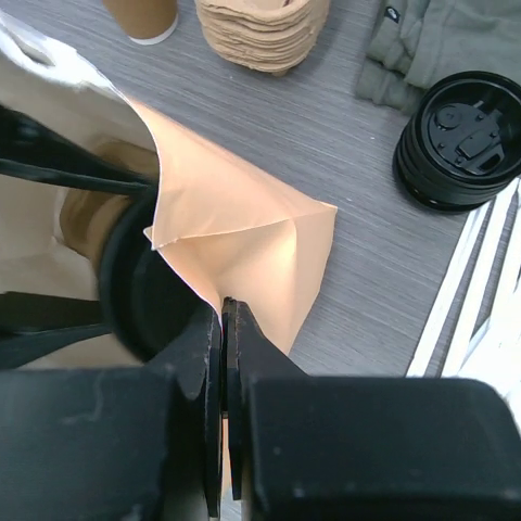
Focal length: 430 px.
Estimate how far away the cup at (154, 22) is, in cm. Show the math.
Actual size ≈ 6.0 cm
Endpoints: (117, 22), (176, 22)
Size in the image = 176 - 117 = 59 px
Depth = focal length · actual size / size in the image = 430 · 6.0 / 59 = 43.7 cm
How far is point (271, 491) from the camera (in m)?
0.030
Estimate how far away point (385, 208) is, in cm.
37.7
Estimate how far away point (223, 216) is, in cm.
14.1
